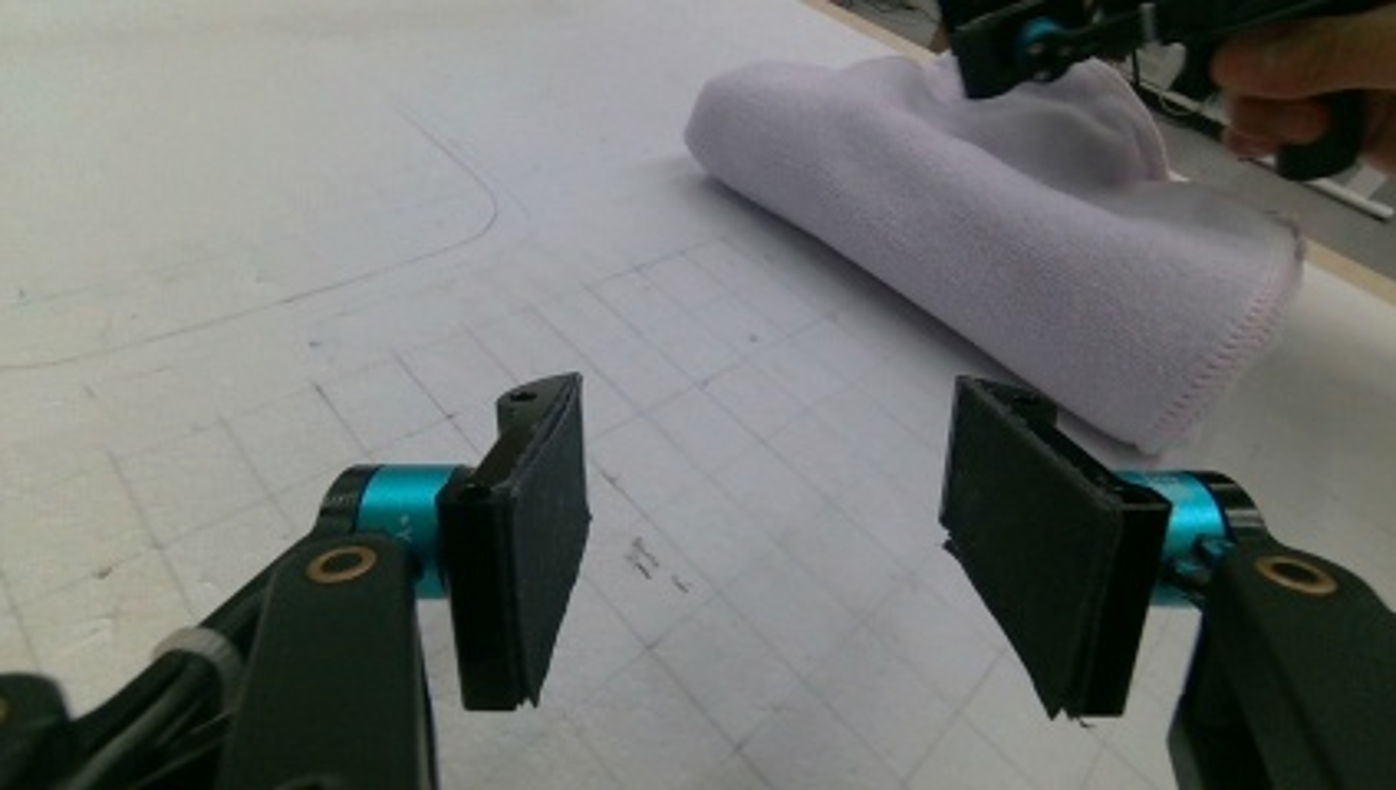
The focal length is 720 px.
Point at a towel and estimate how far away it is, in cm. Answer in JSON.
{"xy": [1101, 271], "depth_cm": 19.1}
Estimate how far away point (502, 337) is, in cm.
18.8
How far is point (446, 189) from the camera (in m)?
0.23
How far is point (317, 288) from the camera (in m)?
0.19
